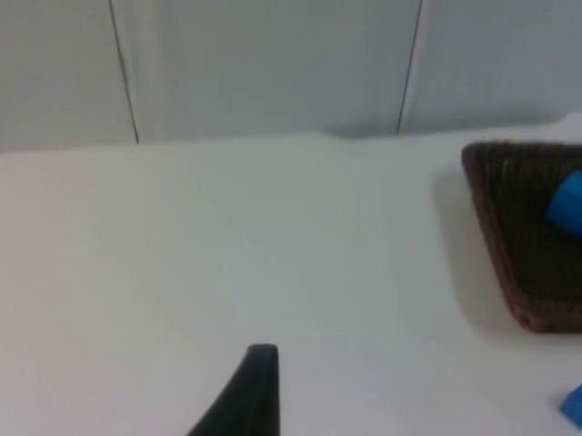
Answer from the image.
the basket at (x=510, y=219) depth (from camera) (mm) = 683
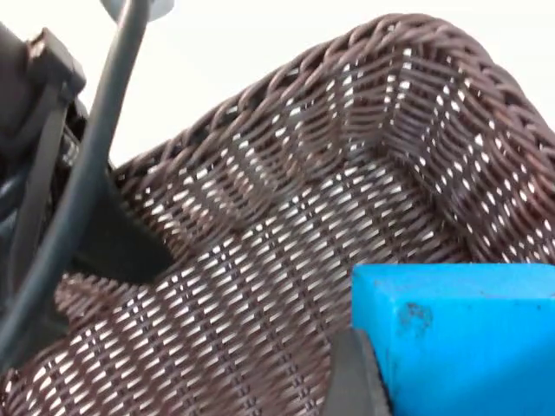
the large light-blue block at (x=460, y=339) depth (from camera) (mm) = 90
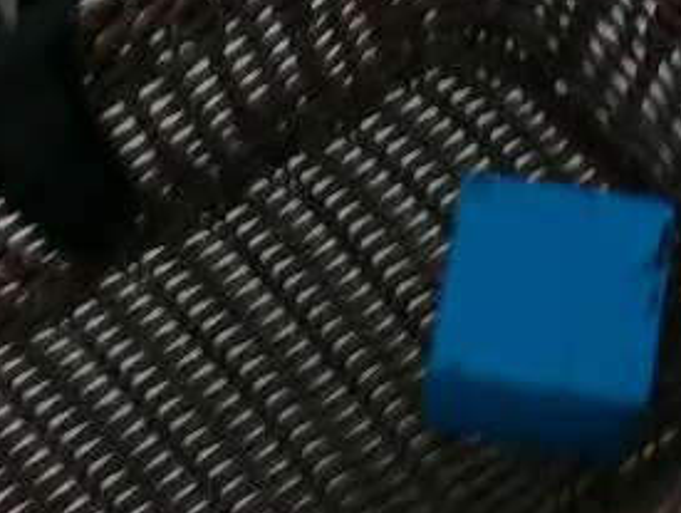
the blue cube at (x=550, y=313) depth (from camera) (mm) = 362
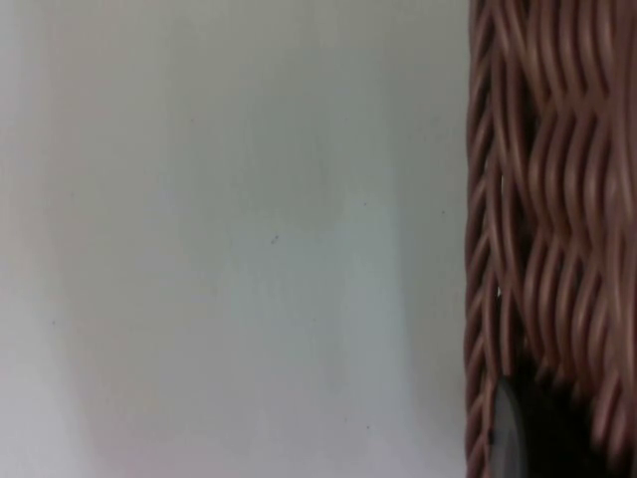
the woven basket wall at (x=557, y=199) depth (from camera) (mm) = 160
